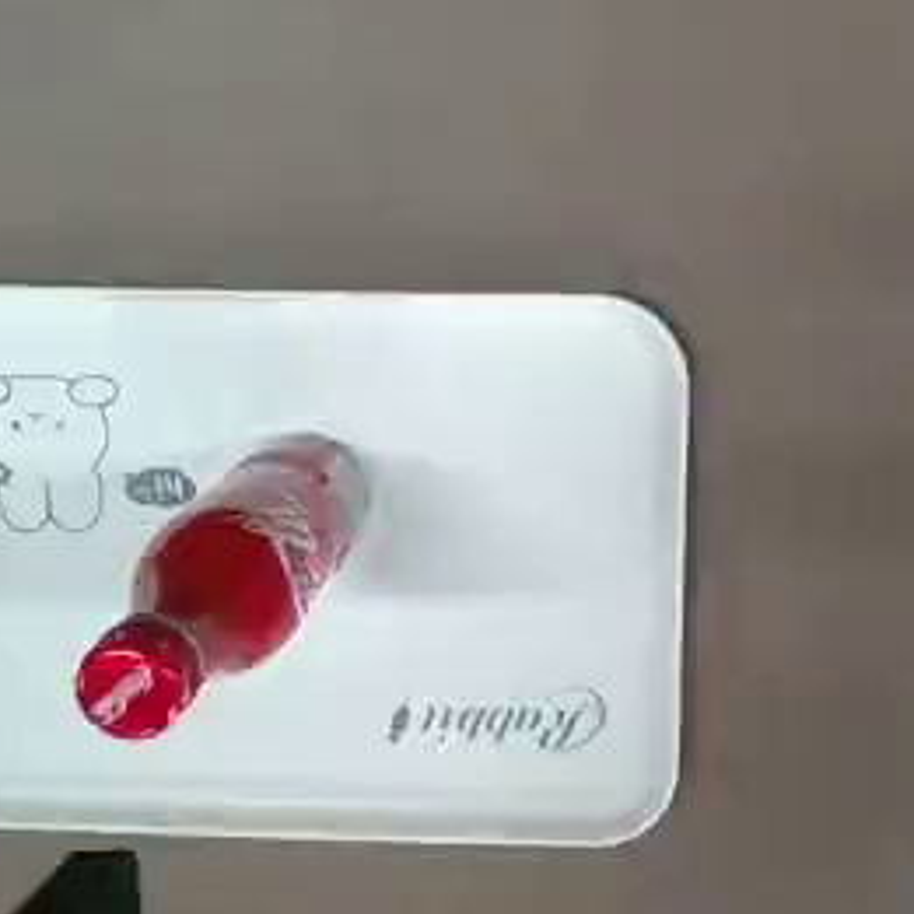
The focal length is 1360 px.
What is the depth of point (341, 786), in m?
0.552
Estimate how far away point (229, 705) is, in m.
0.546
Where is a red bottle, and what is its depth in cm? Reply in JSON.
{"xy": [232, 576], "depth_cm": 39.6}
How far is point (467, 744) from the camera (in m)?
0.546
